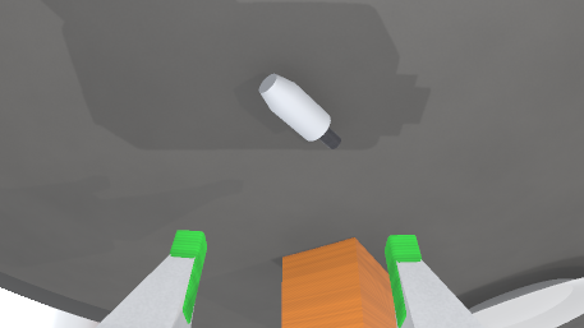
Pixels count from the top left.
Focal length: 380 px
[INFO] the block near x=340, y=312 lateral displacement relative to the gripper: Right by 0.02m
[INFO] the plate near x=542, y=306 lateral displacement relative to the gripper: Right by 0.26m
[INFO] the spot at pixel x=481, y=149 lateral displacement relative to the gripper: Right by 0.08m
[INFO] the spot at pixel x=467, y=12 lateral displacement relative to the gripper: Right by 0.05m
[INFO] claw tip to the plug near x=298, y=110 distance: 0.04m
[INFO] remaining stroke from the jaw tips to the plate near x=542, y=306: 0.10m
